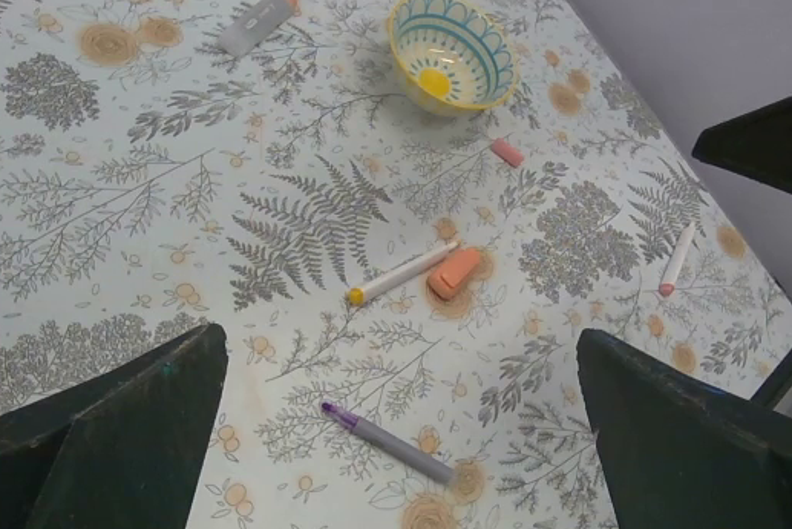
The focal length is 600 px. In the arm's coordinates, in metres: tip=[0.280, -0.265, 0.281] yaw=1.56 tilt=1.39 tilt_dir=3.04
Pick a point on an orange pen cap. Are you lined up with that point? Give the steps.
Orange pen cap: at (454, 272)
Where the gripper would land if it went straight down: (225, 485)
Offset right in the picture ≈ 0.145 m
Offset up in the picture ≈ 0.163 m
Picture right, in the arm's axes = (cos(yaw), sin(yaw)) = (cos(1.56), sin(1.56)) = (0.011, 1.000)
Picture up, in the arm's axes = (-sin(yaw), cos(yaw)) = (-1.000, 0.011)
Move = offset right × picture right + offset up × picture up = 0.145 × (0.011, 1.000) + 0.163 × (-1.000, 0.011) = (-0.161, 0.147) m
New position = tip + move = (0.280, -0.265) + (-0.161, 0.147) = (0.119, -0.118) m
Distance to move = √((-0.161)² + 0.147²) = 0.218 m
Lined up (within 0.02 m)? 0.218 ≥ 0.02, so no
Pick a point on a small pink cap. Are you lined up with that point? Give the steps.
Small pink cap: at (501, 147)
Where the gripper would land if it went straight down: (225, 485)
Offset right in the picture ≈ 0.201 m
Offset up in the picture ≈ 0.304 m
Picture right, in the arm's axes = (cos(yaw), sin(yaw)) = (cos(1.56), sin(1.56)) = (0.011, 1.000)
Picture up, in the arm's axes = (-sin(yaw), cos(yaw)) = (-1.000, 0.011)
Move = offset right × picture right + offset up × picture up = 0.201 × (0.011, 1.000) + 0.304 × (-1.000, 0.011) = (-0.302, 0.204) m
New position = tip + move = (0.280, -0.265) + (-0.302, 0.204) = (-0.022, -0.061) m
Distance to move = √((-0.302)² + 0.204²) = 0.364 m
Lined up (within 0.02 m)? 0.364 ≥ 0.02, so no
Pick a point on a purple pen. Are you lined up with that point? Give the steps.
Purple pen: at (359, 425)
Where the gripper would land if it went straight down: (225, 485)
Offset right in the picture ≈ 0.079 m
Offset up in the picture ≈ 0.042 m
Picture right, in the arm's axes = (cos(yaw), sin(yaw)) = (cos(1.56), sin(1.56)) = (0.011, 1.000)
Picture up, in the arm's axes = (-sin(yaw), cos(yaw)) = (-1.000, 0.011)
Move = offset right × picture right + offset up × picture up = 0.079 × (0.011, 1.000) + 0.042 × (-1.000, 0.011) = (-0.041, 0.079) m
New position = tip + move = (0.280, -0.265) + (-0.041, 0.079) = (0.239, -0.186) m
Distance to move = √((-0.041)² + 0.079²) = 0.089 m
Lined up (within 0.02 m)? 0.089 ≥ 0.02, so no
